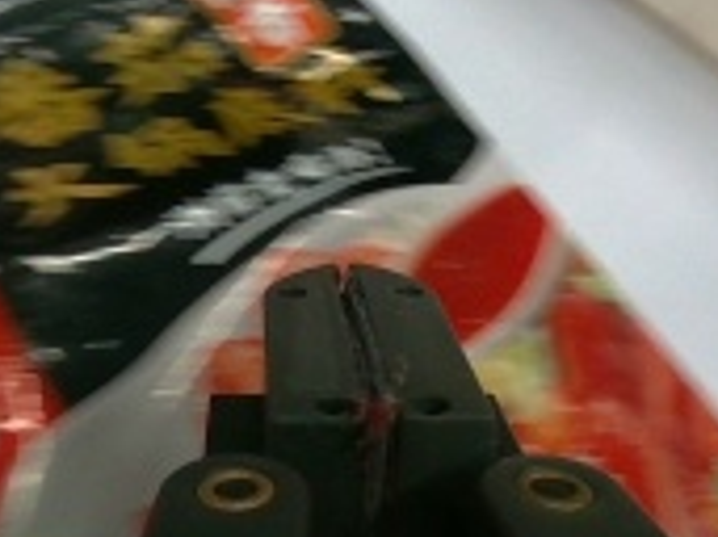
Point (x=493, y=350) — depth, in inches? 5.6
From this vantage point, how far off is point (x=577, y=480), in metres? 0.076
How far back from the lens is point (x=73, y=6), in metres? 0.169
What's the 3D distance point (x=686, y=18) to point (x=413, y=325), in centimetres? 17.4
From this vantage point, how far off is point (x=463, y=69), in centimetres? 22.5
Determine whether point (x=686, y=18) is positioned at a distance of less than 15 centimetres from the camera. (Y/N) N
